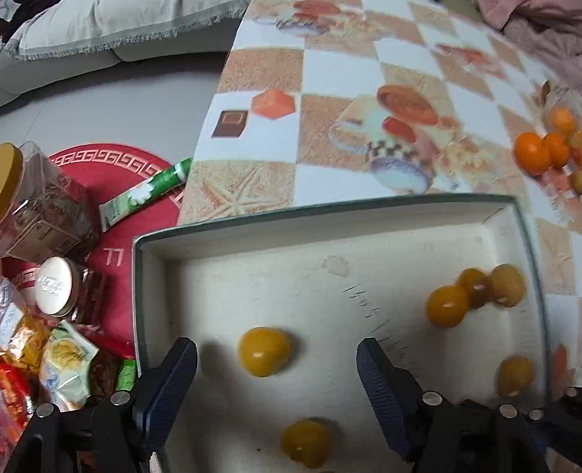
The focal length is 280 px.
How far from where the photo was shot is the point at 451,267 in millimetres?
147

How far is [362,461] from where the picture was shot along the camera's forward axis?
0.107 meters

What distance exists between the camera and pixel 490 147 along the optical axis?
188 mm

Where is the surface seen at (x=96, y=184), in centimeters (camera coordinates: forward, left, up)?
(37.0, 31.0, 9.4)

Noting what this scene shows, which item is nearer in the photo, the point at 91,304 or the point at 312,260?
the point at 312,260

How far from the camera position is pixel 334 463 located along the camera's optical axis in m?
0.107

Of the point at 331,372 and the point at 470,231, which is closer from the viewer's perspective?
the point at 331,372

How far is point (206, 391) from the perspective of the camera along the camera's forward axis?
0.383ft

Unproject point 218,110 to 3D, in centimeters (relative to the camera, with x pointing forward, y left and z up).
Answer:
(17.9, 4.9, 9.0)

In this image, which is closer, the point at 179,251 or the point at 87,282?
the point at 179,251

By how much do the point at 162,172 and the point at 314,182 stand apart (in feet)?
0.909

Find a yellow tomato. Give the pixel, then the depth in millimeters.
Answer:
[265,351], 111 millimeters

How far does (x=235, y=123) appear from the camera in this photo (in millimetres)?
174

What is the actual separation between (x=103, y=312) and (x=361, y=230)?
0.345m

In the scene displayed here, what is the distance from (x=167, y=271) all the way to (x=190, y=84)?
102.9 cm

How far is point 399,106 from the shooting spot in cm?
19.0

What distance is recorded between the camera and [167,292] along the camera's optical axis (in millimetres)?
130

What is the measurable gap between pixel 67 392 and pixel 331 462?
0.893ft
